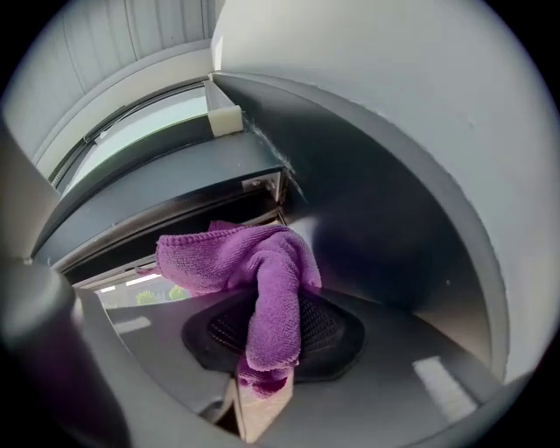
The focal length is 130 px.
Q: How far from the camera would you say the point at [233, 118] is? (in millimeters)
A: It's 106 millimeters away.
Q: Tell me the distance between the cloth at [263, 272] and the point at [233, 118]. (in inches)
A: Looks like 5.5 inches.
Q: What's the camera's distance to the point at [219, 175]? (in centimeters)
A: I'd estimate 8.8 centimeters.
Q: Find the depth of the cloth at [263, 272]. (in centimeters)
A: 8.6 centimeters or so.
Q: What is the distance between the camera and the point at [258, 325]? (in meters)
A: Its depth is about 0.073 meters.
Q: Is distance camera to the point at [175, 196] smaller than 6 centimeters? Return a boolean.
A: False
